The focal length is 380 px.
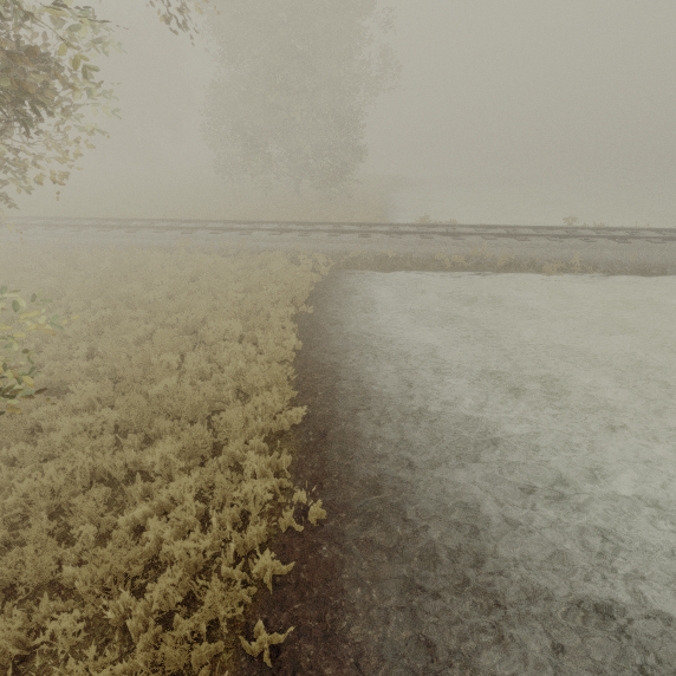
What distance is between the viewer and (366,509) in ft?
19.2

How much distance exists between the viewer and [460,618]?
4.61 metres

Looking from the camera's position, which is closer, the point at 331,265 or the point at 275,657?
the point at 275,657

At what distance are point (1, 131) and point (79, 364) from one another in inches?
187

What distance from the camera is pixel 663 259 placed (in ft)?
49.7

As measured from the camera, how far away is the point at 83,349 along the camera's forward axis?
9.34 meters

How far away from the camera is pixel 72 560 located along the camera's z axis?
201 inches

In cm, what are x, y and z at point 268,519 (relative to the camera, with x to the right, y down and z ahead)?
(-102, 268, 568)

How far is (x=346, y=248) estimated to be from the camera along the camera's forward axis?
53.2 ft

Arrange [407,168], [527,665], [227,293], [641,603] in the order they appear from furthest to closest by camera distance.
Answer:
[407,168] > [227,293] > [641,603] > [527,665]

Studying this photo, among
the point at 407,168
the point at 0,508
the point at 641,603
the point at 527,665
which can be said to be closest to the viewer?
the point at 527,665

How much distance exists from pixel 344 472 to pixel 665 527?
4.93 m

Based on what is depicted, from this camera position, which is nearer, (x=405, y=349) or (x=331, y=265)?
(x=405, y=349)

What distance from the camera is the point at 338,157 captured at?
81.9ft

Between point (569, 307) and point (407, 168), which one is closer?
point (569, 307)

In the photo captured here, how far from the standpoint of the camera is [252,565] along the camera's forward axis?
490 centimetres

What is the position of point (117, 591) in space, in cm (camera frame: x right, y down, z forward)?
(-264, 304, 464)

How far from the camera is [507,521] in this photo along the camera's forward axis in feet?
18.8

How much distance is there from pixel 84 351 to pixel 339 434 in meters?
6.79
